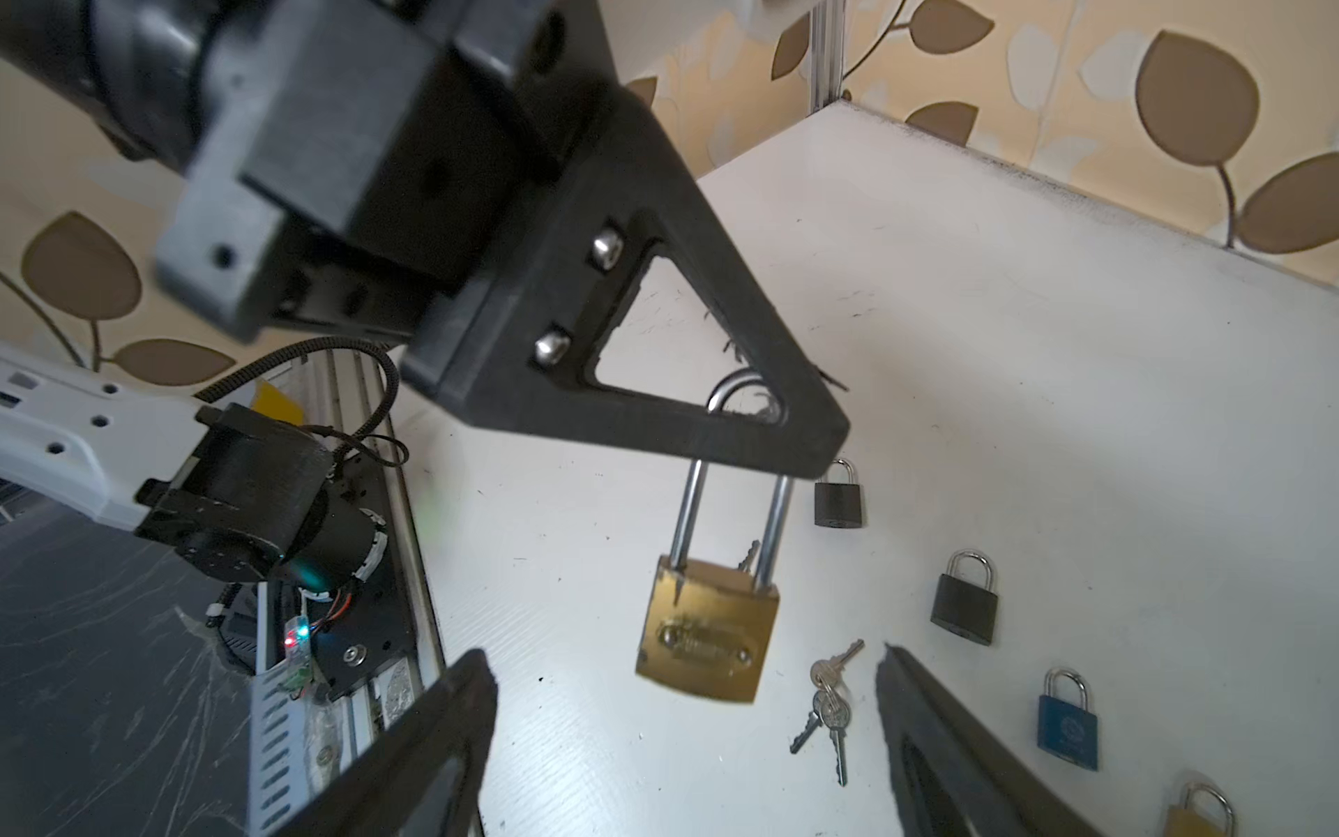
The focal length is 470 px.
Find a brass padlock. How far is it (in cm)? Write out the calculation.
Position in the image: (713, 605)
Opposite edges: (657, 566), (778, 594)
Size in pixels = √((778 - 657)² + (594 - 566)²) = 124 px
Actual size ≈ 2.9 cm
Depth = focal length × actual size / size in pixels = 470 × 2.9 / 124 = 11.0 cm
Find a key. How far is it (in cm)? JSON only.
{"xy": [825, 672], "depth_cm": 28.6}
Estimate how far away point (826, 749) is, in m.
0.266
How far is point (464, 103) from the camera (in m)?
0.065
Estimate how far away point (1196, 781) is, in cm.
23.1
